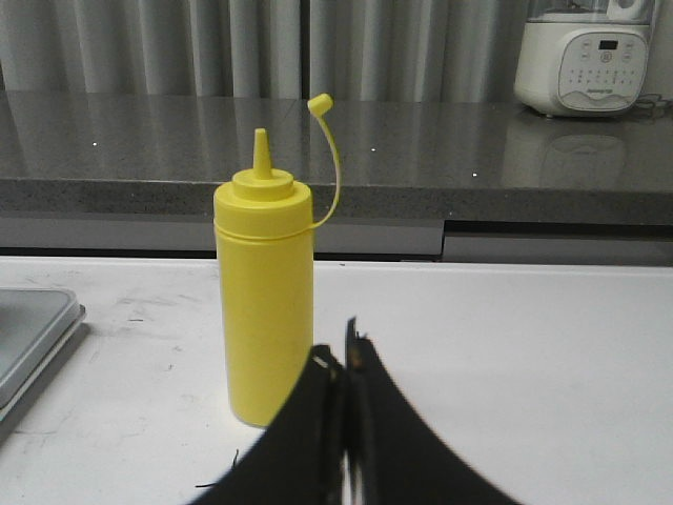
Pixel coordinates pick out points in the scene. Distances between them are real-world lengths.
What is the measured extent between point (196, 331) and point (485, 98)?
898 millimetres

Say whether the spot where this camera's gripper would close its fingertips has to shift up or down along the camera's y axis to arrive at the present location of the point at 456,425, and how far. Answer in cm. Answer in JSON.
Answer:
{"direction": "down", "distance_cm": 9.8}

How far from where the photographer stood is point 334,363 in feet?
0.334

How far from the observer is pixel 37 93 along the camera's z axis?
1.118 m

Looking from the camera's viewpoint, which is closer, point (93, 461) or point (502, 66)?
point (93, 461)

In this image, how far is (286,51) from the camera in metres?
1.101

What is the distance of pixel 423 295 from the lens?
21.14 inches

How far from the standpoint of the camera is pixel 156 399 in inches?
15.20

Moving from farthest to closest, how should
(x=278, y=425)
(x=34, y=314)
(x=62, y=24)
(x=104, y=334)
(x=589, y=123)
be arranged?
(x=62, y=24), (x=589, y=123), (x=104, y=334), (x=34, y=314), (x=278, y=425)

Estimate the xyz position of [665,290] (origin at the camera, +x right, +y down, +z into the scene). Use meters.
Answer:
(0.352, 0.054, 0.555)

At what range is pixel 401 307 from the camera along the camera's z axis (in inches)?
20.17

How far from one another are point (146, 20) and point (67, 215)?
25.51 inches

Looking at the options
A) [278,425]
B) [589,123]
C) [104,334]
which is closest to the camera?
[278,425]

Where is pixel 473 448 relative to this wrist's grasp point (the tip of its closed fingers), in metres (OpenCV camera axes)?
(0.090, 0.106, 0.229)

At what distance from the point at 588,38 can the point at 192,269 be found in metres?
0.746

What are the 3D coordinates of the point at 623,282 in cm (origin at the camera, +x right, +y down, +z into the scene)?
(31.7, 4.6, 57.1)

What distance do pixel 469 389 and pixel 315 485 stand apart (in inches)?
14.32

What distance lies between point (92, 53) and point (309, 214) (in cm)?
100.3

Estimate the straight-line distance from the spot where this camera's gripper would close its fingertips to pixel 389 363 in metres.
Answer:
0.324

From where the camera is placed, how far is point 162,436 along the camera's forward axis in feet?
1.158

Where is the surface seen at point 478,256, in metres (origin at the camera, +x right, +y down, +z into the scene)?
(0.172, 0.019, 0.614)

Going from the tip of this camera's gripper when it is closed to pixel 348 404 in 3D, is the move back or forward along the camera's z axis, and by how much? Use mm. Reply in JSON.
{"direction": "back", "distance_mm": 23}

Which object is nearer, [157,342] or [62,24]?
[157,342]

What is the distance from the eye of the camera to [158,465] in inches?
13.00

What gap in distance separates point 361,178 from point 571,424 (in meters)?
0.331

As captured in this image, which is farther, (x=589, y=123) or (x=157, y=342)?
(x=589, y=123)

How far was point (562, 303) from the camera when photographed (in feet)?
1.722
